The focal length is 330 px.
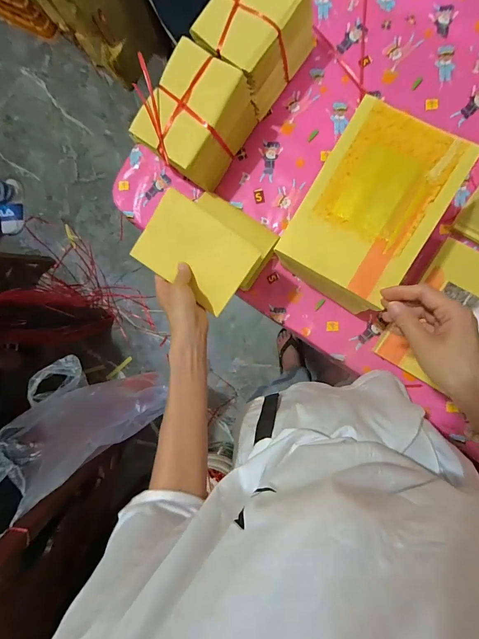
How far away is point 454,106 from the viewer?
57.9cm

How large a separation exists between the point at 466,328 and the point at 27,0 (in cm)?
182.3

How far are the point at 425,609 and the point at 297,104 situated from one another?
708 mm

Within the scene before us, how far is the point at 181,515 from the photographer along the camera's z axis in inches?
13.51

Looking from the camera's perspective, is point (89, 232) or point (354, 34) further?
point (89, 232)

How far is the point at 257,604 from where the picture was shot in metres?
0.185

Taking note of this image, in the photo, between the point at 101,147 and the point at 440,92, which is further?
the point at 101,147

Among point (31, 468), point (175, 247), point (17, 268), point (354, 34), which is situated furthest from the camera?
point (17, 268)

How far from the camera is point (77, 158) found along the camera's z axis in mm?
1431

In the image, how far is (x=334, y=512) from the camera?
230mm

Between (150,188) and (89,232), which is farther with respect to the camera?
(89,232)

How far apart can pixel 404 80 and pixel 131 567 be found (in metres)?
0.796

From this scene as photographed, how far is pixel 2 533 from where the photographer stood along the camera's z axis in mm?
600

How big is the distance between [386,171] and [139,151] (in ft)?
1.550

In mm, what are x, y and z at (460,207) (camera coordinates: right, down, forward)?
(384, -194, 576)

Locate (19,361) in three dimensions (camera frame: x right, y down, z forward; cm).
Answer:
(-74.3, 14.3, 112.2)

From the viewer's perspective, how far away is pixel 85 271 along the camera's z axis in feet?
4.759

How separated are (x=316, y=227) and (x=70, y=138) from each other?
4.770ft

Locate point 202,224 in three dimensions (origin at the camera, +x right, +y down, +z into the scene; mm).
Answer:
(-54, -139, 483)

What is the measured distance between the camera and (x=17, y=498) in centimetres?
64.2

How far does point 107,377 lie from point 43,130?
3.697 ft

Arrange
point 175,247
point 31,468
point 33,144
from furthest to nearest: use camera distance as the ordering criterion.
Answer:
point 33,144, point 31,468, point 175,247

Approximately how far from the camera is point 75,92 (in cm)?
143.4
